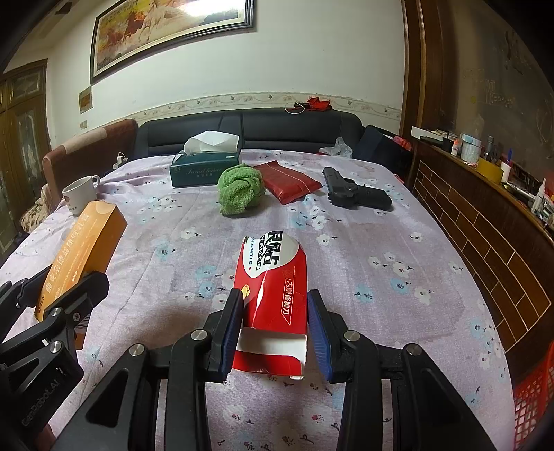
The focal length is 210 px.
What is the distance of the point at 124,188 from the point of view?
0.39 m

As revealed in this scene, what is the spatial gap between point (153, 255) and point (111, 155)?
173.6cm

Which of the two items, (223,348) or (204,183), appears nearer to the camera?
(223,348)

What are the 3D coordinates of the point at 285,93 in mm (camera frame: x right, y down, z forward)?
(91, -1079, 1303)

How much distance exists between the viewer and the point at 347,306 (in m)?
0.18

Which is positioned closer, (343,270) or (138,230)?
(343,270)

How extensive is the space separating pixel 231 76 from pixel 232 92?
0.458ft

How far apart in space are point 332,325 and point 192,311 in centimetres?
14.0

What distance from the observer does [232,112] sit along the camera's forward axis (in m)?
1.29

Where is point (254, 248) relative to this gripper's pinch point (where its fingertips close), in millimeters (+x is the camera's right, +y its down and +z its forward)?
(-13, -31, 5)

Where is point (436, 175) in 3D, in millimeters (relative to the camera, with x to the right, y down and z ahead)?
(732, -289, 711)

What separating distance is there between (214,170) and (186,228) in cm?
15.6

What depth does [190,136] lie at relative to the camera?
1326 mm

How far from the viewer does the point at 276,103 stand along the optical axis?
1.36 m

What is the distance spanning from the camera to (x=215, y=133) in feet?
1.28

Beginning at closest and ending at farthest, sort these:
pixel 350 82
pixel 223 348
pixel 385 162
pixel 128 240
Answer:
pixel 223 348 → pixel 128 240 → pixel 385 162 → pixel 350 82

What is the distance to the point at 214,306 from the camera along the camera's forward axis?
0.18 m

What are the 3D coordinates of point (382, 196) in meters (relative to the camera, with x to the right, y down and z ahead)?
(0.190, -0.076, 0.331)

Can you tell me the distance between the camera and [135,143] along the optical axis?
1388mm

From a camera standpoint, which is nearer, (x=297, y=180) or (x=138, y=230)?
(x=138, y=230)

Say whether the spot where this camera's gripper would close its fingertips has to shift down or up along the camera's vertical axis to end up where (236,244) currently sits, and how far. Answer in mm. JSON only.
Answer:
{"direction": "up", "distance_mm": 31}

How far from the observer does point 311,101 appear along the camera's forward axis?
1274 millimetres

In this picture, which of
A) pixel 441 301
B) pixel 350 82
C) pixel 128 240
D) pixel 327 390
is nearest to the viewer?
pixel 327 390

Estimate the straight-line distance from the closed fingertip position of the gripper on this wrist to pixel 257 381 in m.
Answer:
0.07

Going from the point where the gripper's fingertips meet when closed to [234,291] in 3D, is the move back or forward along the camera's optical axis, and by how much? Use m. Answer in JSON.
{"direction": "back", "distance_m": 0.019}

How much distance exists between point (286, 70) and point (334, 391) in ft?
5.65

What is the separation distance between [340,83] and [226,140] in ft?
4.50
